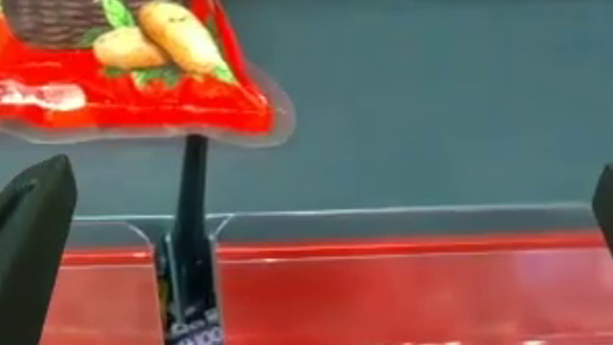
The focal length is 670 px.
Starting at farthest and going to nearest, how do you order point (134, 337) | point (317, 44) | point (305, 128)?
1. point (317, 44)
2. point (305, 128)
3. point (134, 337)

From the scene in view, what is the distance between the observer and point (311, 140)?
0.22 meters

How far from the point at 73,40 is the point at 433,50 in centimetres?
13.0

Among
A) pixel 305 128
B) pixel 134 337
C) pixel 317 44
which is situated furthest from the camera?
pixel 317 44

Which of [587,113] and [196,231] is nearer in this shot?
[196,231]

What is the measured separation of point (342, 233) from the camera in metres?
0.20

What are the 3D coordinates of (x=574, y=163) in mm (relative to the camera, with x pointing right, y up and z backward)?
(85, 3, -215)

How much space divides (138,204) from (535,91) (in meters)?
0.14

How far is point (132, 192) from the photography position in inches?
7.92

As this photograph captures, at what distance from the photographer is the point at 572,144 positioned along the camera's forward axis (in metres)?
0.22

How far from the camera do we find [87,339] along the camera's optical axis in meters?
0.20

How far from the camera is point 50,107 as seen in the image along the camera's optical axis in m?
0.22

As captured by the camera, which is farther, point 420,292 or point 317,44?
point 317,44

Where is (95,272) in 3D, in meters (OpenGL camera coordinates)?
(-0.060, -0.029, -0.189)

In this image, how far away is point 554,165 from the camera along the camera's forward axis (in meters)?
0.21

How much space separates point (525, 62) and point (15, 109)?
0.18 metres

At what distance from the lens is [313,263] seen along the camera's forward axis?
0.19 metres

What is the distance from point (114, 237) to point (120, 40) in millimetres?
64

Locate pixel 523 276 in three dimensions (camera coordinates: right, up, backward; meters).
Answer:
(0.064, -0.031, -0.197)

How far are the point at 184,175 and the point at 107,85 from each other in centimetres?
4.0

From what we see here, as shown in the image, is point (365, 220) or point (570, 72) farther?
point (570, 72)

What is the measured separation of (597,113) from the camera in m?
0.23

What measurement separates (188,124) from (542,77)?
0.421 ft
